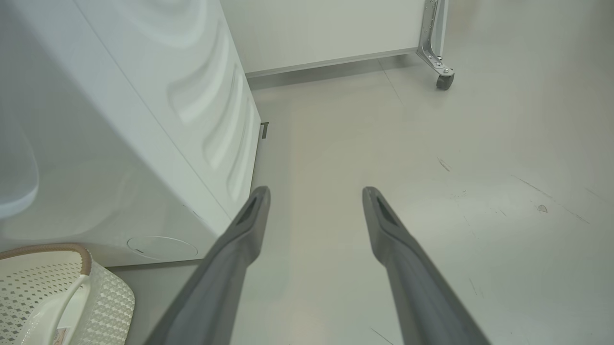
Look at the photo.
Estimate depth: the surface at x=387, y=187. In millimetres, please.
Close to 552 millimetres.
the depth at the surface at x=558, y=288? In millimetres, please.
The depth is 358 millimetres.
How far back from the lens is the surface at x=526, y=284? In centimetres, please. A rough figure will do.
Maybe 37 centimetres.
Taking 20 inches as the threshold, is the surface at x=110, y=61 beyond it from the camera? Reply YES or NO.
NO
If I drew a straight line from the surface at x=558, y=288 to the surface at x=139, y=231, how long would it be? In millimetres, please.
That's roughly 678 millimetres.
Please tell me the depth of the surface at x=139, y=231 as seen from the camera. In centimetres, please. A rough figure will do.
The surface at x=139, y=231 sits about 37 centimetres away.
